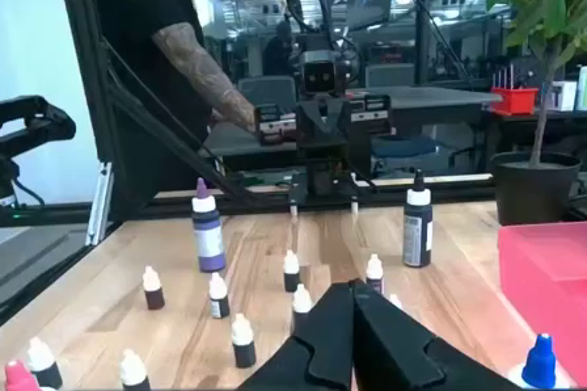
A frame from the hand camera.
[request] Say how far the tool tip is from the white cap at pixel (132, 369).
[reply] 28 cm
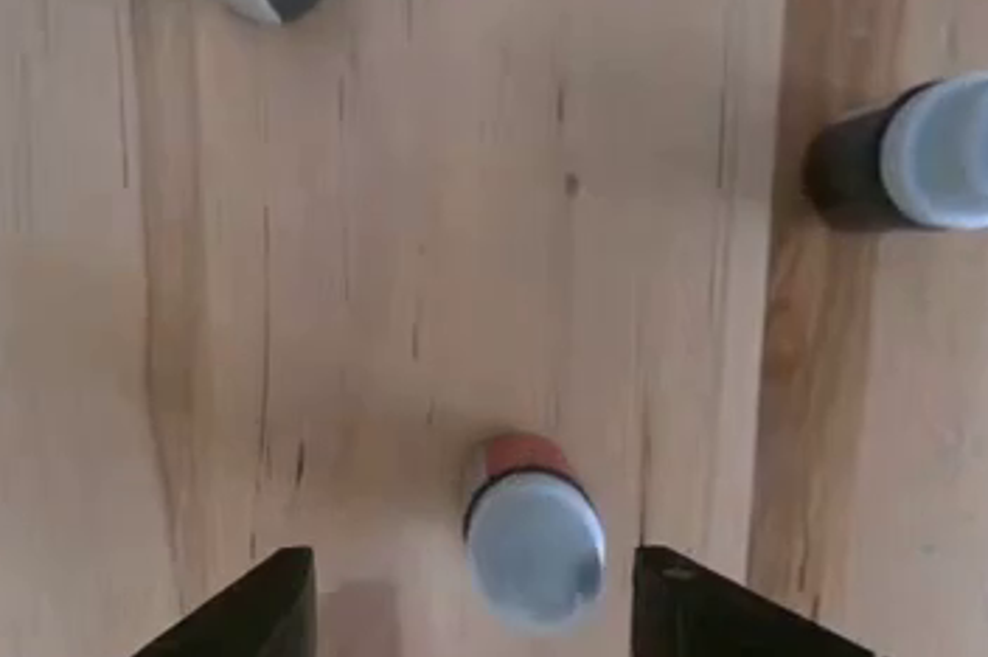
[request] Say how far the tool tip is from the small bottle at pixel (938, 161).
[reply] 7 cm
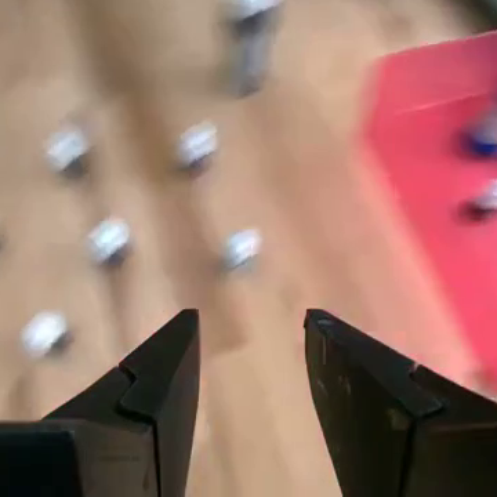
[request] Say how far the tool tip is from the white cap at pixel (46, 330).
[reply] 20 cm
